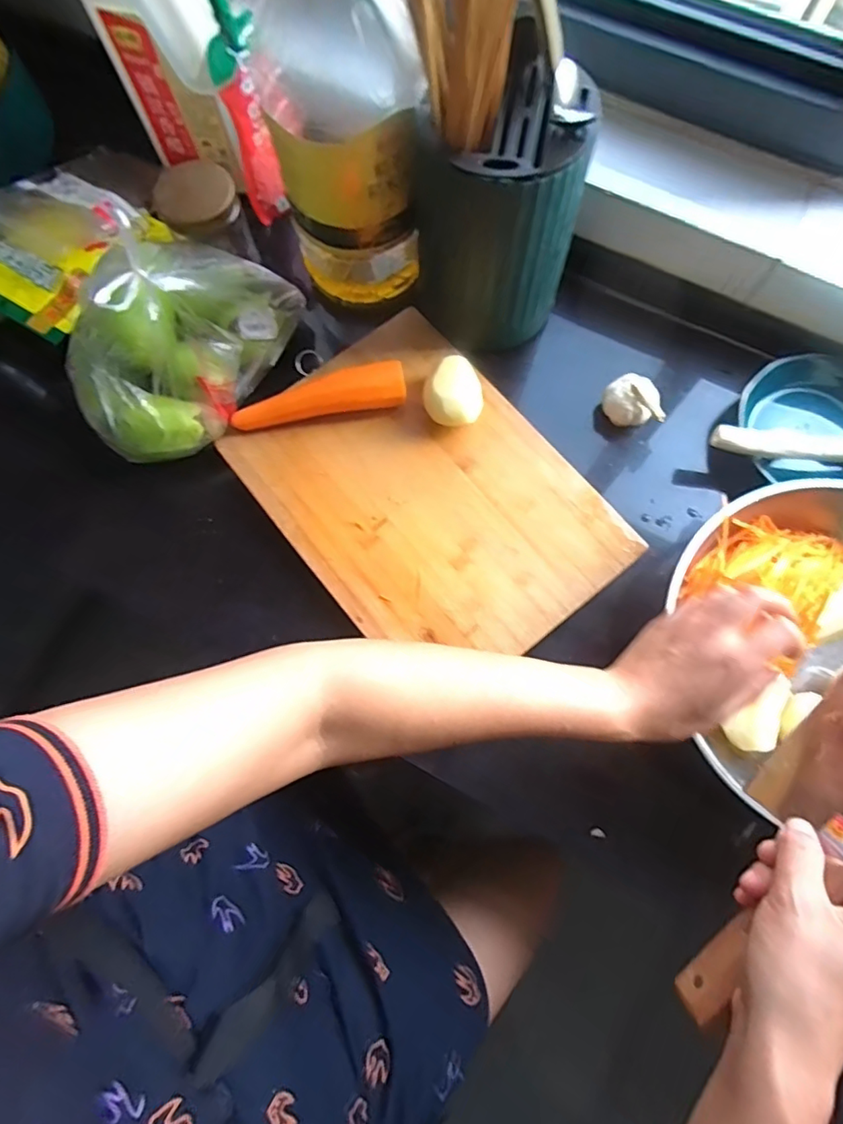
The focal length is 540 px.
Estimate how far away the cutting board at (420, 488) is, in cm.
54.9
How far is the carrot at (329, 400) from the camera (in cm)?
56.8
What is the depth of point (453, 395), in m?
0.540
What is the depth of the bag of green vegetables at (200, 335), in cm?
52.0
